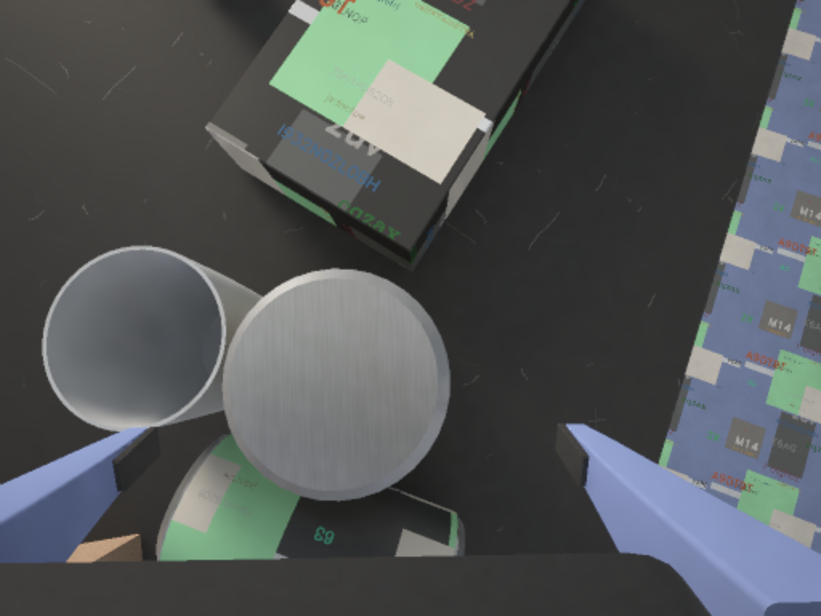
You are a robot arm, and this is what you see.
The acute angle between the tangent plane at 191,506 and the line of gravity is 75°.
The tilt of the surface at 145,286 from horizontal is 89°.
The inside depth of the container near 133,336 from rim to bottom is 10.0 centimeters.
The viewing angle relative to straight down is 8°.
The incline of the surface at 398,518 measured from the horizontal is 58°.
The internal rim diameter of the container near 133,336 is 5.9 centimeters.
